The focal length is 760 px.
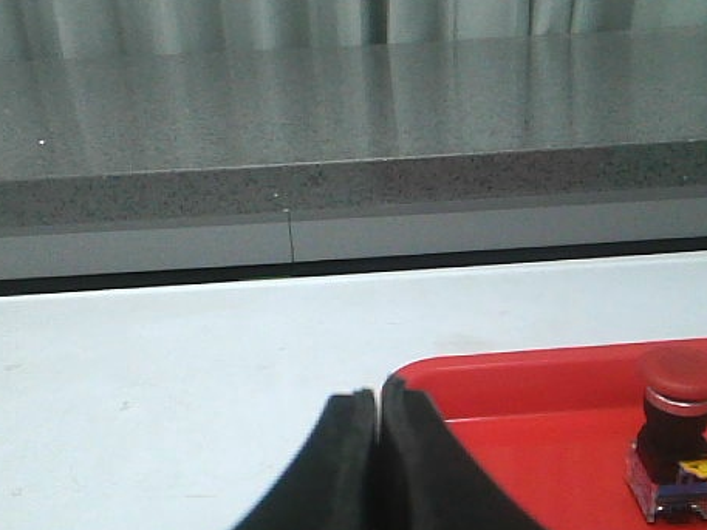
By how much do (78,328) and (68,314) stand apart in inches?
1.11

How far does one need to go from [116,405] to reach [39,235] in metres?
0.209

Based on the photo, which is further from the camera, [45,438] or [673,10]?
[673,10]

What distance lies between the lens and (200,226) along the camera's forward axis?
620 mm

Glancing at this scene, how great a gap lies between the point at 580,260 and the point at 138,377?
0.359 meters

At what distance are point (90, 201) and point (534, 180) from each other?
0.351m

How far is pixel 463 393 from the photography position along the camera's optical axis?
1.422 feet

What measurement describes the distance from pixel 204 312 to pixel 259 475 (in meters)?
0.201

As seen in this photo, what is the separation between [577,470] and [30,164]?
1.618 feet

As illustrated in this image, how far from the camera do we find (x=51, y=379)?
509 millimetres

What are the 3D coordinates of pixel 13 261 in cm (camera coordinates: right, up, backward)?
(-27.6, 0.3, -62.8)

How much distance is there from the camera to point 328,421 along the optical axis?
109 millimetres

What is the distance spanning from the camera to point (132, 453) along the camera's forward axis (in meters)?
0.432

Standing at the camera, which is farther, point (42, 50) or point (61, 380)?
point (42, 50)

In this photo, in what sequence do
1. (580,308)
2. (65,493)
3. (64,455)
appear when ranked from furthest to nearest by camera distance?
(580,308) → (64,455) → (65,493)

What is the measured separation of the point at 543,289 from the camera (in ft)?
1.917

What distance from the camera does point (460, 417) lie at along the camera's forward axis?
434 mm

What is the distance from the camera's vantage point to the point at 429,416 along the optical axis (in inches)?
4.25

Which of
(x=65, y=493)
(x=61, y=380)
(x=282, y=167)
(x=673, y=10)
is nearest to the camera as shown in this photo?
(x=65, y=493)

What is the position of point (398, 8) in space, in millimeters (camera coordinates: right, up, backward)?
(68, 387, -1144)

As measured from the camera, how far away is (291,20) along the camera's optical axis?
116.5 centimetres

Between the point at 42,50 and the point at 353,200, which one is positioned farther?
the point at 42,50

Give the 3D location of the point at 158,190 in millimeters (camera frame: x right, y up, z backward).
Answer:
(-153, 58, -603)
